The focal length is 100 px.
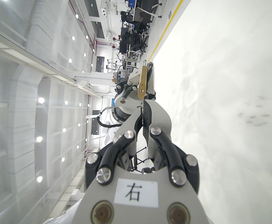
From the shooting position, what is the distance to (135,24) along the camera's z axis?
13.046ft

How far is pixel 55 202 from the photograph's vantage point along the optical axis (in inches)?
134.05

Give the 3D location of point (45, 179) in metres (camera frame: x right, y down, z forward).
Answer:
(-3.134, 2.511, 3.101)

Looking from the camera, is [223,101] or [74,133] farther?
[74,133]

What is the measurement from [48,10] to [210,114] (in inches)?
195.32

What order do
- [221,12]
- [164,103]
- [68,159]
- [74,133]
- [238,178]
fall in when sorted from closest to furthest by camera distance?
[238,178]
[221,12]
[164,103]
[68,159]
[74,133]

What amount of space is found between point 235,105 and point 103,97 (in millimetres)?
6557

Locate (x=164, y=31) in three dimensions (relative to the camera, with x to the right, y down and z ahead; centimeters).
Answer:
(66.6, -180.8, 245.3)

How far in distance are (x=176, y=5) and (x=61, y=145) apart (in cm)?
573.2

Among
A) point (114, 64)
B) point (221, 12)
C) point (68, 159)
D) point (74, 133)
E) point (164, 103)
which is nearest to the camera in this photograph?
point (221, 12)

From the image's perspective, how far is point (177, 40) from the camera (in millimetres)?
369

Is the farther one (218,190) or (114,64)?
(114,64)

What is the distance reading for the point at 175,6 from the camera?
1870 mm

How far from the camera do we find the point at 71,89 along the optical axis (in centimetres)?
470.0

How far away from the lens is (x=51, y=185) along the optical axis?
3325mm

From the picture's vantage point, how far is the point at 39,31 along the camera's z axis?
2644 mm

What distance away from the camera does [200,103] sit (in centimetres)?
25.3

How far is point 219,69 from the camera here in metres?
0.202

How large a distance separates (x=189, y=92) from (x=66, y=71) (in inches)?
197.10

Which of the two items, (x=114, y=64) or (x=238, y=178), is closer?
(x=238, y=178)

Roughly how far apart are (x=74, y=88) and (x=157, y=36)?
14.359 feet

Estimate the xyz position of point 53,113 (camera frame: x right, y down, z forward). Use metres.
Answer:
(-3.120, 0.277, 3.638)

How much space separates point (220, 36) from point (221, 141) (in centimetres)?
21.4
